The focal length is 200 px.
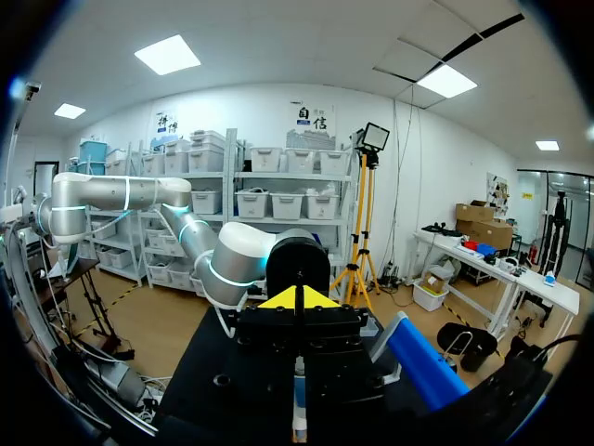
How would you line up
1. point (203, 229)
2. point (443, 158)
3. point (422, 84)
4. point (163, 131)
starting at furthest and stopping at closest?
point (443, 158), point (163, 131), point (422, 84), point (203, 229)

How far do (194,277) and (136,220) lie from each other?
1366mm

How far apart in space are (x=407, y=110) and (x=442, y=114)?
29.10 inches

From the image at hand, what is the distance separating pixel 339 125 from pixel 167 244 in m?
2.399

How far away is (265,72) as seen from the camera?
5.991 ft

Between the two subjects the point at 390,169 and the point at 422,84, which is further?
the point at 390,169

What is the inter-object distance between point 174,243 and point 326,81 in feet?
8.411

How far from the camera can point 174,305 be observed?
5.387 feet

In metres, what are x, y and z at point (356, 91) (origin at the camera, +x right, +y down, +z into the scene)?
(0.751, -1.686, 2.166)

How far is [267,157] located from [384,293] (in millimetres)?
2104

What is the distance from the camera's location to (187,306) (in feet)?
5.531

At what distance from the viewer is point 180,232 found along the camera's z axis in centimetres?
44.5

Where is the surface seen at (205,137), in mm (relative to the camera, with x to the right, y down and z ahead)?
(-929, -779, 1634)

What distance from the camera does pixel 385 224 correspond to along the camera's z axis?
2.439m

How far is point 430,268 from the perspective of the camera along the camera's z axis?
230.8 cm

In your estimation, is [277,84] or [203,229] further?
[277,84]

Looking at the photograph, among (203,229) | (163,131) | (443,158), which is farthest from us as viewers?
(443,158)

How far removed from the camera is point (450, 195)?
8.156 ft

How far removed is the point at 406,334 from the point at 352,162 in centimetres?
171.3

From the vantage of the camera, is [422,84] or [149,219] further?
[149,219]

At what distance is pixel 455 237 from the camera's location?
5.531 feet

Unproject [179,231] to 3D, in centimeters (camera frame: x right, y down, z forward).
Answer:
(-32.3, 3.9, 44.9)

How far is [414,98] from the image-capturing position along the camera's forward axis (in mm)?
2026
